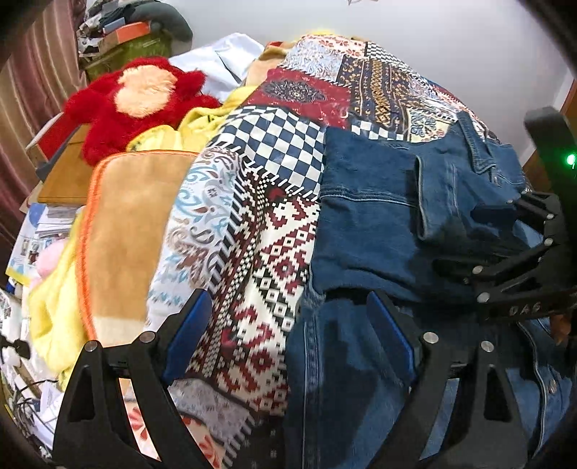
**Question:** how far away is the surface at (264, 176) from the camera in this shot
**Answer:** Roughly 8.9 in.

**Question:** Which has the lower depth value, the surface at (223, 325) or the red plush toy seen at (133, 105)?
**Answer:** The surface at (223, 325).

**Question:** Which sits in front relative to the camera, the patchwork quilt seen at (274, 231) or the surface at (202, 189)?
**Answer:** The surface at (202, 189).

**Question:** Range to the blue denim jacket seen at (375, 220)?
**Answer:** Roughly 7.6 in.

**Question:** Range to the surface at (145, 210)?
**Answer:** Roughly 5.5 in.

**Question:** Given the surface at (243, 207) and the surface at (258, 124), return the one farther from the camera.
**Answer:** The surface at (258, 124).

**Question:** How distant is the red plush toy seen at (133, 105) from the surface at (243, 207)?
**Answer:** Roughly 11.2 in.

